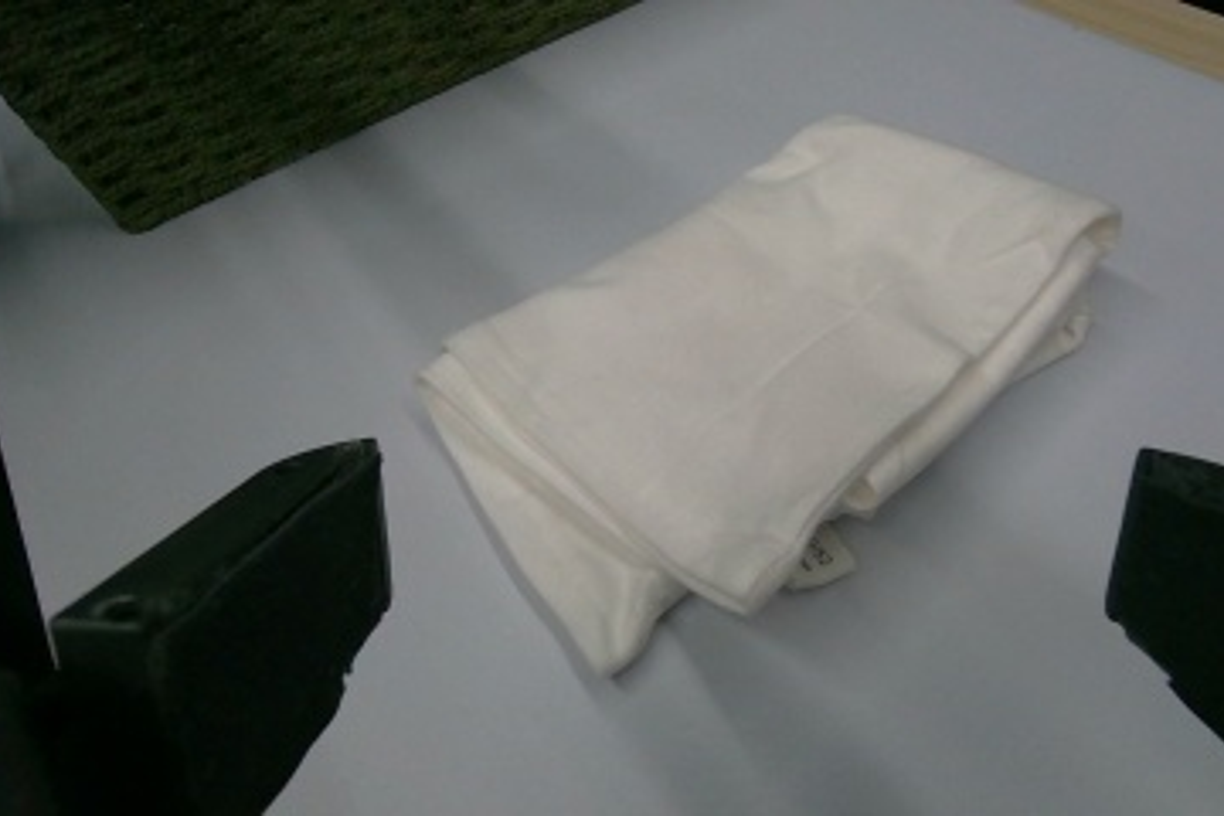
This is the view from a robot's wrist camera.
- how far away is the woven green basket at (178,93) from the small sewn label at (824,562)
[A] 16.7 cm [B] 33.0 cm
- [B] 33.0 cm
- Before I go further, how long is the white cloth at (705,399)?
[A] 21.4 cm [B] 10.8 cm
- [A] 21.4 cm
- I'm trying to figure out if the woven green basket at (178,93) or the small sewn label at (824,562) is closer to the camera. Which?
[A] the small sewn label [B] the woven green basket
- [A] the small sewn label
